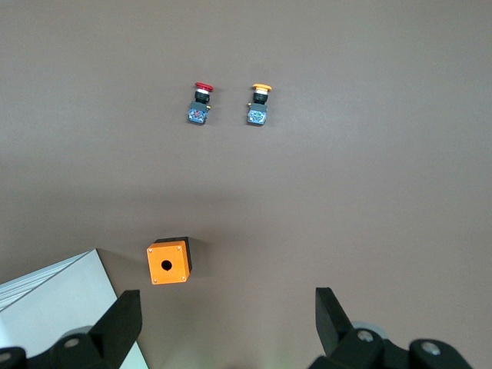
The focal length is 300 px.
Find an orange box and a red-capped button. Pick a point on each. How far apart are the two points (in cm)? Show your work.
Orange box: at (170, 257), depth ~ 59.6 cm
Red-capped button: at (201, 84), depth ~ 58.6 cm
Difference in the image plane ~ 35.0 cm
Depth difference = 59.6 - 58.6 = 1.0 cm
Total distance = sqrt(difference in the image plane**2 + depth difference**2) = sqrt(35.0**2 + 1.0**2) = 35.0 cm
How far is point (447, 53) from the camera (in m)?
0.594
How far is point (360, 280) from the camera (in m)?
0.662
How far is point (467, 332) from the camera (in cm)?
67.3
